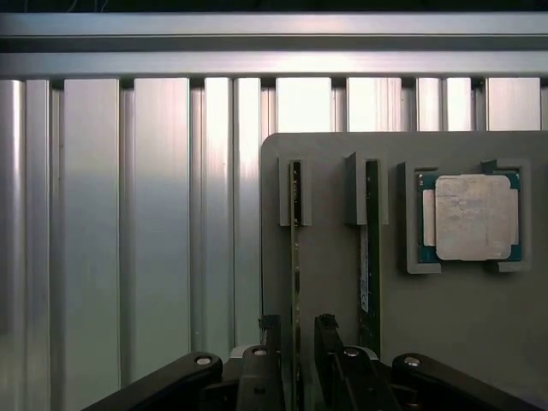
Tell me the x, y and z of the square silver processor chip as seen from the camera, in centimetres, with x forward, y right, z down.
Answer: (16.8, 10.1, 0.1)
